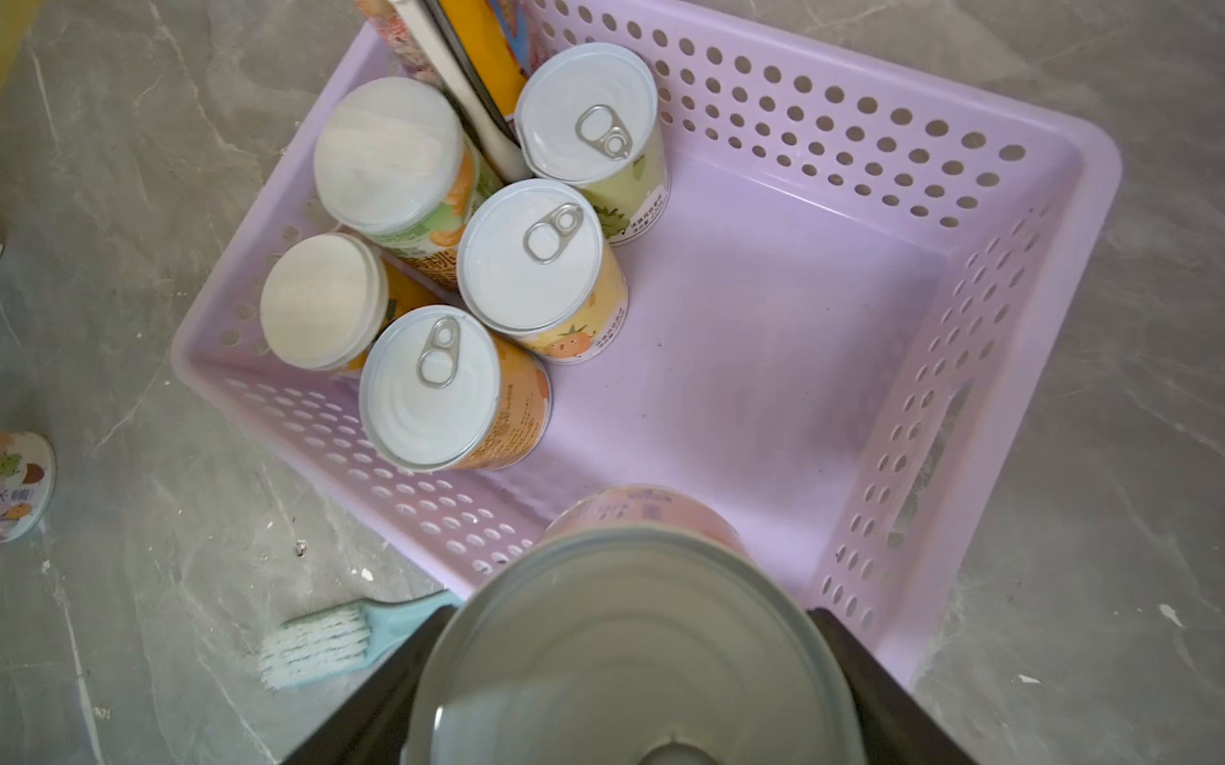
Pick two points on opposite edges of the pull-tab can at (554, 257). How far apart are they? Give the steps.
Actual span ~ 7.2 cm
Edge pixels: (510, 337), (587, 201)
Span in pixels = sqrt((587 - 510)**2 + (337 - 201)**2) = 156 px
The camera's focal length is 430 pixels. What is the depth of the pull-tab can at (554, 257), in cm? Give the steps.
Depth = focal length * actual span / span in pixels = 430 * 7.2 / 156 = 19.8 cm
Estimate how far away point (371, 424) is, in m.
0.209
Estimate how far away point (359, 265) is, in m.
0.209
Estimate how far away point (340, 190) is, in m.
0.209
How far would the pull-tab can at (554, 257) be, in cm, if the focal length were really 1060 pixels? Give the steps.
Depth = focal length * actual span / span in pixels = 1060 * 7.2 / 156 = 48.9 cm
